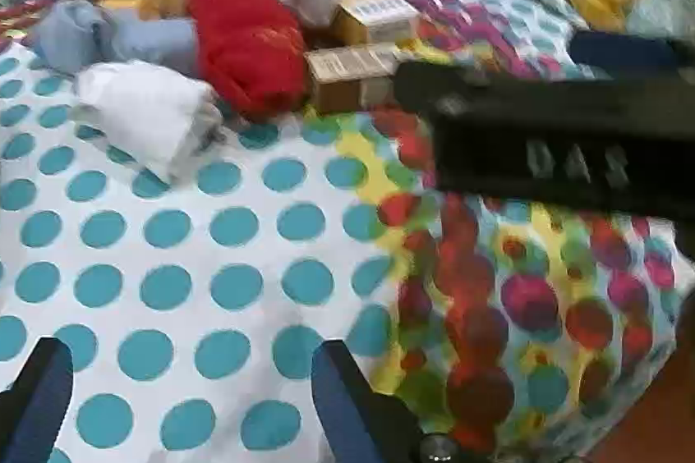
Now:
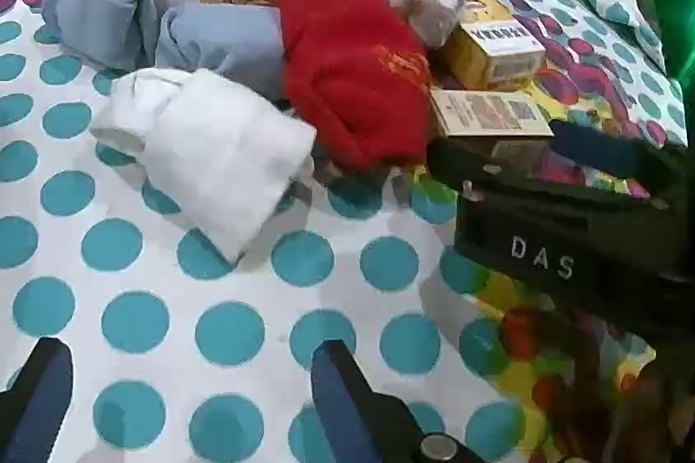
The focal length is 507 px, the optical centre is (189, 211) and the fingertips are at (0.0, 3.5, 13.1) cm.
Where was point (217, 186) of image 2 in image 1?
[145, 127]
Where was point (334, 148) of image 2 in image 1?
[233, 101]
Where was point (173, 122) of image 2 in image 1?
[114, 93]
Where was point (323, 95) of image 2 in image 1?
[220, 66]
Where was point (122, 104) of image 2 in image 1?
[83, 89]
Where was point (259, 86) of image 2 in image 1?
[180, 68]
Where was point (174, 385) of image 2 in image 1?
[129, 264]
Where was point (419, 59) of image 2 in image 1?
[291, 31]
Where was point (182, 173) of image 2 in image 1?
[122, 124]
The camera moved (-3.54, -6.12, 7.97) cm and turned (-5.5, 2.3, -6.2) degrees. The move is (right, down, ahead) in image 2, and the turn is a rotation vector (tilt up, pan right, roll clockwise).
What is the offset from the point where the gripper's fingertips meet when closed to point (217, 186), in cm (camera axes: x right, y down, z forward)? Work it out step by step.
Match in image 1: (145, 127)
Lens distortion: small
Corrected for the turn = (145, 127) rotated by (5.5, -2.3, 6.2) degrees = (136, 70)
Shift in y = 70 - 186 = -116 px
Pixels from centre = 70 - 211 = -141 px
Depth = (focal length · move down - pixels from centre · move ahead) / shift = (507 · (-6.12) - (-141) · 7.97) / (-116) = (-3102.84 - (-1123.77)) / (-116) = -1979.07 / (-116) = 17.1 cm
Right of the camera = (x - centre x) · depth / focal length = (217 - 189) · 17.1 / 507 = 0.9 cm
Down from the camera = (y - centre y) · depth / focal length = (186 - 211) · 17.1 / 507 = -0.8 cm
Offset = (right, down, depth) - fingertips = (0.9, -0.8, 17.1) - (0.0, 3.5, 13.1) = (0.9, -4.3, 4.0) cm
Between the fingers? no
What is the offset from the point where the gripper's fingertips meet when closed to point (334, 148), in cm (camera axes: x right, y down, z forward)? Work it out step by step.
Match in image 1: (233, 101)
Lens distortion: small
Corrected for the turn = (233, 101) rotated by (5.5, -2.3, 6.2) degrees = (228, 54)
Shift in x = 228 - 334 = -106 px
Pixels from centre = 228 - 189 = 39 px
Depth = (focal length · move right - pixels from centre · move ahead) / shift = (507 · (-3.54) - 39 · 7.97) / (-106) = (-1794.78 - 310.83) / (-106) = -2105.61 / (-106) = 19.9 cm
Right of the camera ≈ 5.9 cm
Down from the camera ≈ -2.5 cm
Offset = (right, down, depth) - fingertips = (5.9, -2.5, 19.9) - (0.0, 3.5, 13.1) = (5.9, -6.0, 6.8) cm
Between the fingers? no
